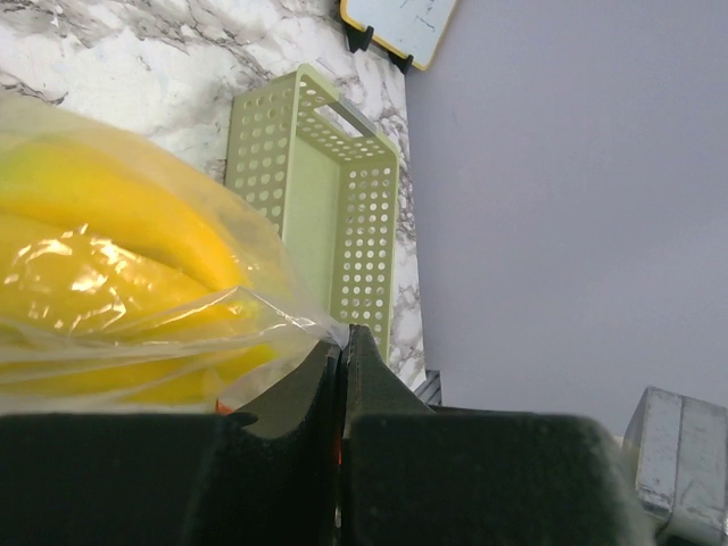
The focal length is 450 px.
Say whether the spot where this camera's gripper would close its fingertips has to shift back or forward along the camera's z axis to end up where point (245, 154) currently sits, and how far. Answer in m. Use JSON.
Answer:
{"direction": "forward", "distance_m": 0.246}

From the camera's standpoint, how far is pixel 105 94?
311mm

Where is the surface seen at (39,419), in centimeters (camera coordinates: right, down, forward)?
(-2.5, 1.1, 3.3)

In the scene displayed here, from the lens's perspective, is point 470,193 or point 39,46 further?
point 470,193

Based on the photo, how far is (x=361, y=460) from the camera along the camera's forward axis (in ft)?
0.103

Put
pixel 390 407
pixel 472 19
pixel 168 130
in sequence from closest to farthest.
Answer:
pixel 390 407 < pixel 168 130 < pixel 472 19

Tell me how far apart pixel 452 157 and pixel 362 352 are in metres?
0.752

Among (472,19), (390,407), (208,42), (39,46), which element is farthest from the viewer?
(472,19)

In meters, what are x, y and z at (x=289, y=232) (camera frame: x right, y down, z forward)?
(-0.086, -0.051, 0.490)

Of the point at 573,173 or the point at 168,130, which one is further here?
the point at 573,173

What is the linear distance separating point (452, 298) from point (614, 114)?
1.330ft

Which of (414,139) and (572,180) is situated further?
(414,139)

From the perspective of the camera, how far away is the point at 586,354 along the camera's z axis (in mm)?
761

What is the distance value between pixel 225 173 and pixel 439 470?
1.370ft

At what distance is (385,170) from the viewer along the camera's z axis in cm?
55.3

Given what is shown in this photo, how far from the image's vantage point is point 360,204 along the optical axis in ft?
1.844

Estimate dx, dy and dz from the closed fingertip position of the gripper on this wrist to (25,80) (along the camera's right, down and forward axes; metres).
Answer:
(-0.201, -0.139, 0.119)

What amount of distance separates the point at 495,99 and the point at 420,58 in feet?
0.479

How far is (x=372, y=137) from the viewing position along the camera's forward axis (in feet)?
1.654

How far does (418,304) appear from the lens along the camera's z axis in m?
0.832

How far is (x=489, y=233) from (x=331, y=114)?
39.2cm

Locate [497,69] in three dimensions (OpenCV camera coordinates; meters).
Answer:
(0.219, -0.354, 0.751)

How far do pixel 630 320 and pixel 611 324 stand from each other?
29mm

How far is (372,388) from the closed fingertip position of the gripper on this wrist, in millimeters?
60

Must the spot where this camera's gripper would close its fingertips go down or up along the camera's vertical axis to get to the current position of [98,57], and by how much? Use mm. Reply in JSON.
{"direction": "up", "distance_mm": 173}

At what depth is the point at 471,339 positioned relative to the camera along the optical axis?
2.805 ft

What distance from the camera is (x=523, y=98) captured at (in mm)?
741
